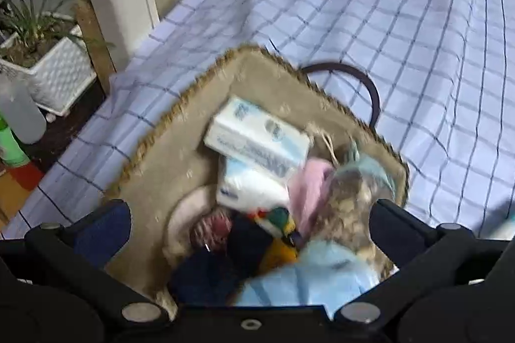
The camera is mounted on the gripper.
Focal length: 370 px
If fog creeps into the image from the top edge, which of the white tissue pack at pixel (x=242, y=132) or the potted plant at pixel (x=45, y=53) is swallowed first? The potted plant.
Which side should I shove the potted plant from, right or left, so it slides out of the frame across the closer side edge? Right.
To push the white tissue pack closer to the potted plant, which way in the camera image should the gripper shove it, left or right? Left.
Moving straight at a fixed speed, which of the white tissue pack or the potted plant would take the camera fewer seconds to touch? The white tissue pack.
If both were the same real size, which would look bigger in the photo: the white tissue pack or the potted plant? The white tissue pack.
